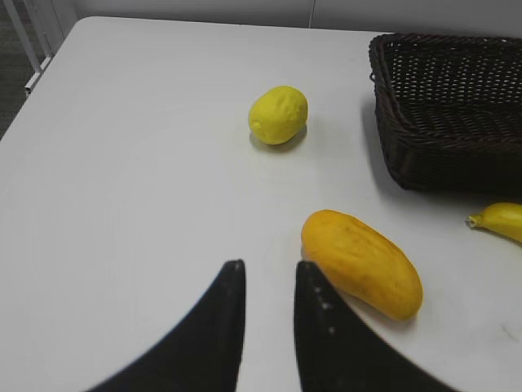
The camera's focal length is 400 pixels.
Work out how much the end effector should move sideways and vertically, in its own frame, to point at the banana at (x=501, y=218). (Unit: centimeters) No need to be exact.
You'd move 23 cm right and 10 cm down.
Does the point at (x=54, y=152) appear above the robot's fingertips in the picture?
Yes.
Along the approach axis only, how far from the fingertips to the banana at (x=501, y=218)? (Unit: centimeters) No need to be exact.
The banana at (x=501, y=218) is 27 cm ahead.
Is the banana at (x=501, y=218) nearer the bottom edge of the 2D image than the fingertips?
No.
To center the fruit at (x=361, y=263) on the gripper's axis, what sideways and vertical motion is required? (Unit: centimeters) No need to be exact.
You'd move 8 cm right and 11 cm down.
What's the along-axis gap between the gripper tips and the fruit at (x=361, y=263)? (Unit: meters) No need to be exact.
0.19 m more.
